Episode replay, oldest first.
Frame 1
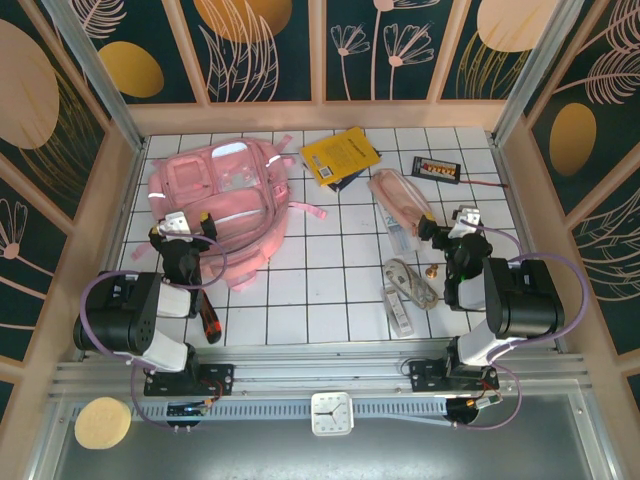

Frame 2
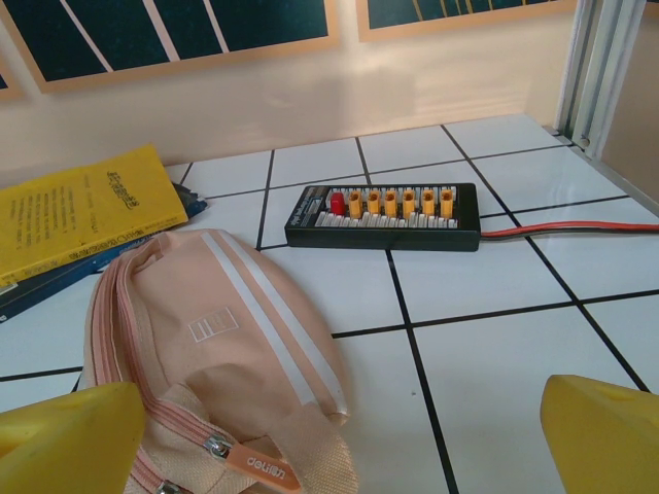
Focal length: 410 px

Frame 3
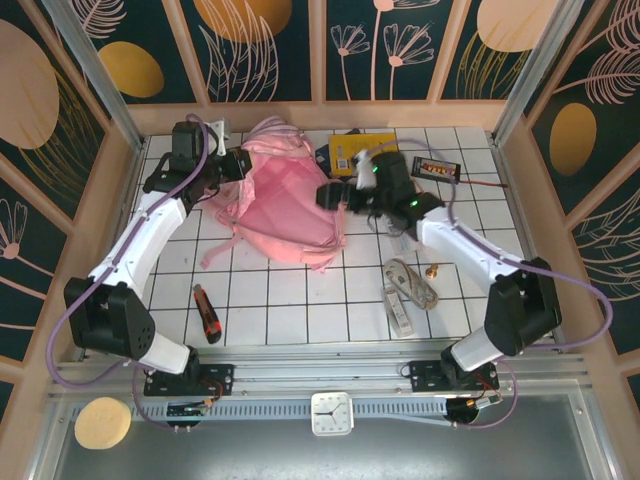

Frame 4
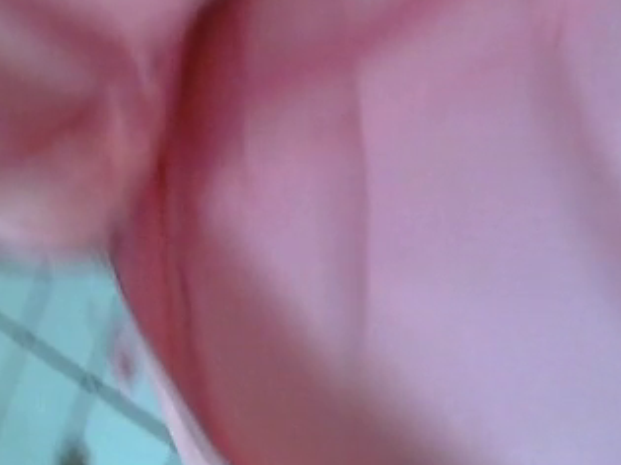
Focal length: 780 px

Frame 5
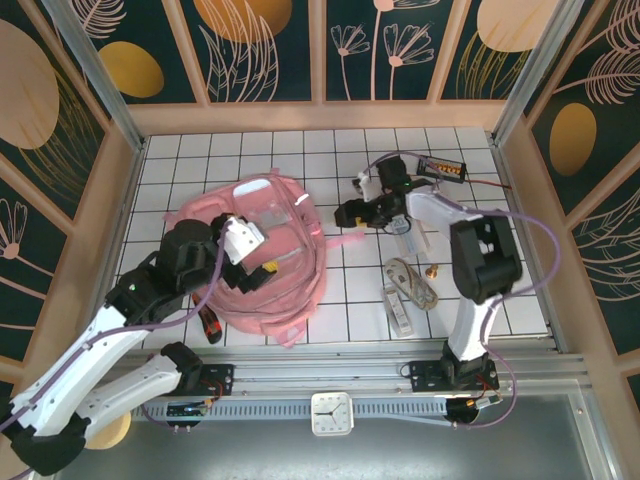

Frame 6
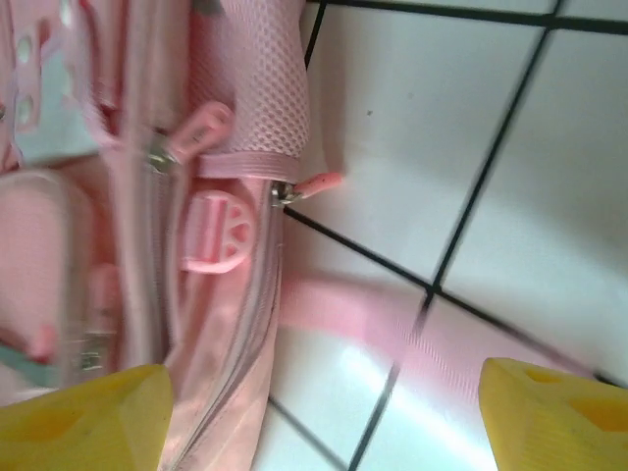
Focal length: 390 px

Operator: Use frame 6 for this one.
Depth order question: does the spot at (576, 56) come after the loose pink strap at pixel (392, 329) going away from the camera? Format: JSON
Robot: {"result": false}
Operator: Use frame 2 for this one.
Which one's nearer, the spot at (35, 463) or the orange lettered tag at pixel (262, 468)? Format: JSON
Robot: {"result": "spot at (35, 463)"}
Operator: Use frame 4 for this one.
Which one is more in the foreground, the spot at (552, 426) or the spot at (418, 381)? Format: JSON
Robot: {"result": "spot at (552, 426)"}
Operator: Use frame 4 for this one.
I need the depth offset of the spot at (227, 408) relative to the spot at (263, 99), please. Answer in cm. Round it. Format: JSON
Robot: {"result_cm": -5}
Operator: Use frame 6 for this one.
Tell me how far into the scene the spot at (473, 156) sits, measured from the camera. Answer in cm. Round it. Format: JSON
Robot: {"result_cm": 14}
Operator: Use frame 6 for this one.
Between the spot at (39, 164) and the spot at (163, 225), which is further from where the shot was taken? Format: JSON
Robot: {"result": "spot at (39, 164)"}
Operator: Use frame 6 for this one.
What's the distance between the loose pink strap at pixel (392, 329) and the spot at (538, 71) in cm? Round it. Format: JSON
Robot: {"result_cm": 11}
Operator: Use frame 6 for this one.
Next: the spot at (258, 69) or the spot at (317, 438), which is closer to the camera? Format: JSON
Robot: {"result": "spot at (258, 69)"}
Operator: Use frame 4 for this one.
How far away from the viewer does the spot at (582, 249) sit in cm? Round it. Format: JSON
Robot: {"result_cm": 26}
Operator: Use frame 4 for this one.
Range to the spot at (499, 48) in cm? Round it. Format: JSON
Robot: {"result_cm": 30}
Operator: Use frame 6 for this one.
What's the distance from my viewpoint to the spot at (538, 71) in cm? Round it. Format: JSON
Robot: {"result_cm": 13}
